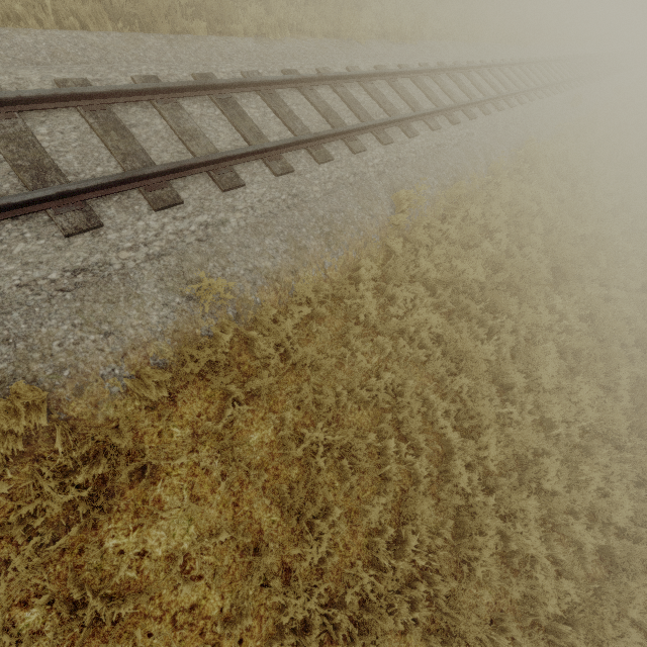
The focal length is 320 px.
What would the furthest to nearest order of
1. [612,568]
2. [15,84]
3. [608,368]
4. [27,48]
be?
[608,368], [612,568], [27,48], [15,84]

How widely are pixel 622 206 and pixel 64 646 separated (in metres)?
19.0

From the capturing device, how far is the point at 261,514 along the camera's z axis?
13.1 feet

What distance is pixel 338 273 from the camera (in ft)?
19.5

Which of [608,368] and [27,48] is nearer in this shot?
[27,48]

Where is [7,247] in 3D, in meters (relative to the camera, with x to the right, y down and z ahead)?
(-3.42, -0.83, 3.50)

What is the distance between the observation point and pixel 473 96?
11.0 meters

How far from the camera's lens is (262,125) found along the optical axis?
19.8 ft

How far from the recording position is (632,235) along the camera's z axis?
13023 mm

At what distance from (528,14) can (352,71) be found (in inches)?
1045

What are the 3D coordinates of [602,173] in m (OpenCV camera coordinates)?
(12.43, -6.70, 14.44)

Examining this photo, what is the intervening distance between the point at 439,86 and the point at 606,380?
32.1 feet

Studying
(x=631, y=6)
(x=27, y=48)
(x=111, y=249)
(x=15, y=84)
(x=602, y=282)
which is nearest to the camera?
(x=111, y=249)

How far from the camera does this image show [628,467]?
6566mm

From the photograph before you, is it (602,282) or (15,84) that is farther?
(602,282)

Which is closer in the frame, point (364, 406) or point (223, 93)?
point (364, 406)

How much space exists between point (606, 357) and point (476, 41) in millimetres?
15628

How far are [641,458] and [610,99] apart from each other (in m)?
27.3

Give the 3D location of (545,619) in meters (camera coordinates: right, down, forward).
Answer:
(3.15, 4.20, 4.60)

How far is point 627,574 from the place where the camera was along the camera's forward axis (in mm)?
5703

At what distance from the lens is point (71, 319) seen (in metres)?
3.58

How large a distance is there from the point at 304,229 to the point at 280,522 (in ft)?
14.3

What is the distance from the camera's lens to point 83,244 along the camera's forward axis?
12.6 ft
